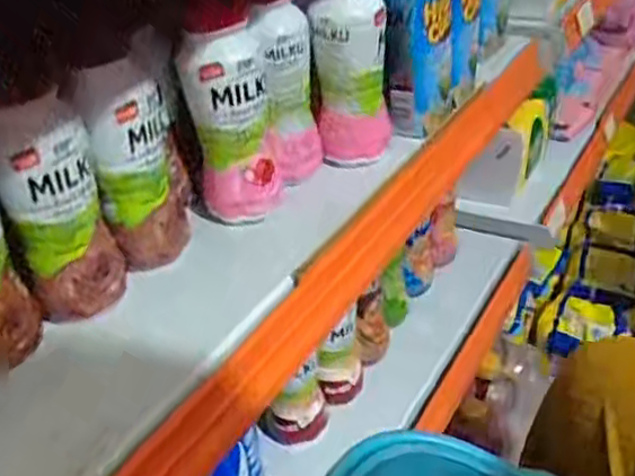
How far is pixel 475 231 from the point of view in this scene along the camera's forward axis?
2.942 ft

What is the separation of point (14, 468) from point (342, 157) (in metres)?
0.295

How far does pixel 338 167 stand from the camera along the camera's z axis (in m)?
0.531

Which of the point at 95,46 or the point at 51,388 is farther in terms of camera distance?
the point at 95,46

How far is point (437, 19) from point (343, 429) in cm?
41.9

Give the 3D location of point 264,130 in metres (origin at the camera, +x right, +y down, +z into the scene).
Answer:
(-0.033, -0.068, 0.455)

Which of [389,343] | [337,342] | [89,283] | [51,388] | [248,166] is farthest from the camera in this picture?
[389,343]

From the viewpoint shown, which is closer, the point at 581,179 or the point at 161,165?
the point at 161,165

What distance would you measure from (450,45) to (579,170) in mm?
618

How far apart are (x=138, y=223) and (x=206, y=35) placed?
0.385 ft

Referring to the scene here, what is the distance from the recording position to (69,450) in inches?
13.63

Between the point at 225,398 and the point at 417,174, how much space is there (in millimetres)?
193

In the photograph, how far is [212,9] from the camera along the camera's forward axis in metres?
0.418

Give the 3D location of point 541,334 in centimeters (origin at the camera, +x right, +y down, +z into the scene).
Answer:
(32.0, 13.8, 102.4)

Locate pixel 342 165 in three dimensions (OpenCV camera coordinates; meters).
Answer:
(0.018, -0.053, 0.529)

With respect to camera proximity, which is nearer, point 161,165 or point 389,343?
point 161,165

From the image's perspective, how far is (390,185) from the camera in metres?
0.451

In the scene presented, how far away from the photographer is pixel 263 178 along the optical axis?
46.5 cm

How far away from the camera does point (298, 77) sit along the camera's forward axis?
475 mm

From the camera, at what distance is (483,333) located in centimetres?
76.9

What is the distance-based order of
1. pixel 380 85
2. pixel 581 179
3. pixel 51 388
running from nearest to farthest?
pixel 51 388
pixel 380 85
pixel 581 179

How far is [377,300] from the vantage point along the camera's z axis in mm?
687

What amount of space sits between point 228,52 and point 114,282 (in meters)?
0.149
